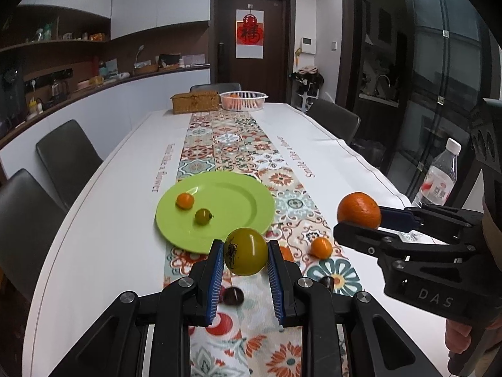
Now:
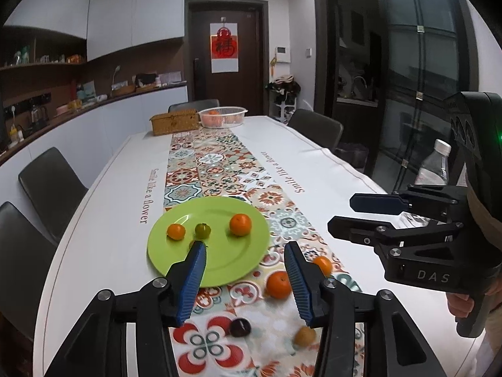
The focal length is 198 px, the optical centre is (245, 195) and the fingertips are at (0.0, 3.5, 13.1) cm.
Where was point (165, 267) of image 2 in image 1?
[170, 233]
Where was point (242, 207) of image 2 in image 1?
[252, 184]
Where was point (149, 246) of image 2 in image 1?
[157, 212]
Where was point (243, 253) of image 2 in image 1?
[246, 227]
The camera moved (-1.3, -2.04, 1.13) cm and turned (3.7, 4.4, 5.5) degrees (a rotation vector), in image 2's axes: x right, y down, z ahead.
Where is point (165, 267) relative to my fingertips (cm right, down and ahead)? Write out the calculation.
Match in image 1: (170, 233)
Lens distortion: too large to triangulate
Depth ≈ 27.8 cm
Right of the camera ≈ -12.5 cm
Down from the camera ≈ 11.3 cm
Offset = (right, down, depth) - fingertips = (-12.5, 11.3, 27.8) - (0.0, 3.5, 13.1) = (-12.5, 7.8, 14.7) cm
Between the fingers? no
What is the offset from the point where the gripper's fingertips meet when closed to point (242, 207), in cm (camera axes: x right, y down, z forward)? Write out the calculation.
Match in image 1: (252, 184)
Lens distortion: small
Without the rotation = (252, 184) rotated by (-3.7, -4.4, -5.5) degrees = (236, 197)
Shift in y = 197 - 207 = -10 px
Pixels from centre = 197 - 195 = 2 px
Depth = (focal length · move down - pixels from centre · move ahead) / shift = (198 · (-2.04) - 2 · 1.13) / (-10) = (-403.92 - 2.26) / (-10) = -406.18 / (-10) = 40.6 cm
Right of the camera = (x - centre x) · depth / focal length = (242 - 245) · 40.6 / 198 = -0.6 cm
Down from the camera = (y - centre y) · depth / focal length = (207 - 195) · 40.6 / 198 = 2.5 cm
Offset = (right, down, depth) - fingertips = (-0.6, 2.5, 40.6) - (0.0, 3.5, 13.1) = (-0.6, -1.0, 27.5) cm
Between the fingers? no
